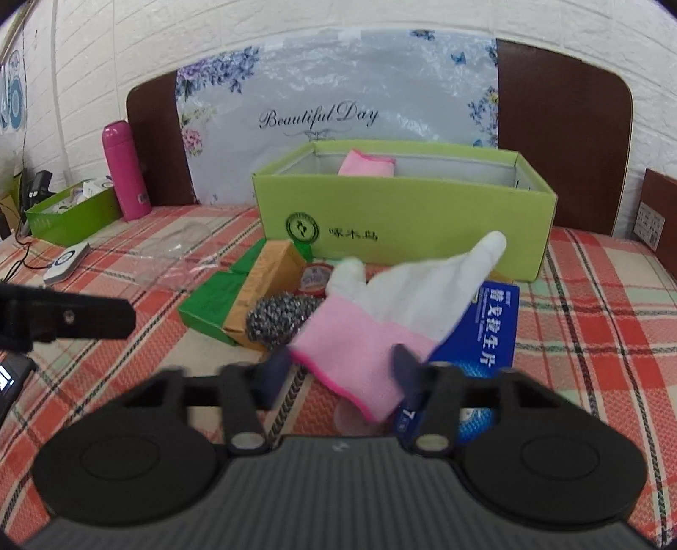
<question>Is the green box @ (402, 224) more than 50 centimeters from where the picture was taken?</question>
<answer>No.</answer>
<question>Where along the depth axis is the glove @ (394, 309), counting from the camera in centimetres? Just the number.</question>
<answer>18.6</answer>
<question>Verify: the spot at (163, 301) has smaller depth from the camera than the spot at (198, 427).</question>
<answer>No.</answer>
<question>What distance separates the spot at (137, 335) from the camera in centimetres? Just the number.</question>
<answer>23.5</answer>
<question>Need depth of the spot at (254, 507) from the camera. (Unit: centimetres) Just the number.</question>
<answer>3.8</answer>
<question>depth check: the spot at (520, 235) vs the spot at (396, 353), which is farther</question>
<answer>spot at (520, 235)</answer>
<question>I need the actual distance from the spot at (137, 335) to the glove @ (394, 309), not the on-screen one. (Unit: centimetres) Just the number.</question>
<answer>22.1</answer>
